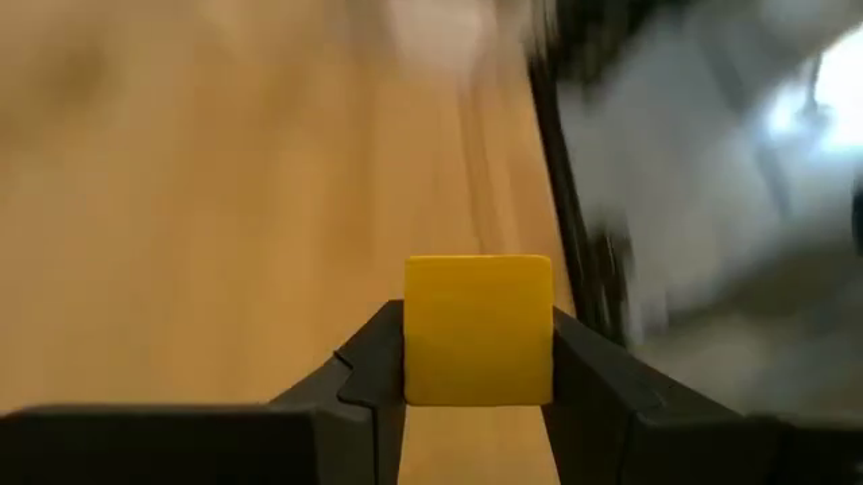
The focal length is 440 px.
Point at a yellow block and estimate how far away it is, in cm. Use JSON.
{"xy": [478, 297], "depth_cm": 8.8}
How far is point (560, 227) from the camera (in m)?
0.47
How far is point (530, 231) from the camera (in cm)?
45.5
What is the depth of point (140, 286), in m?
0.33
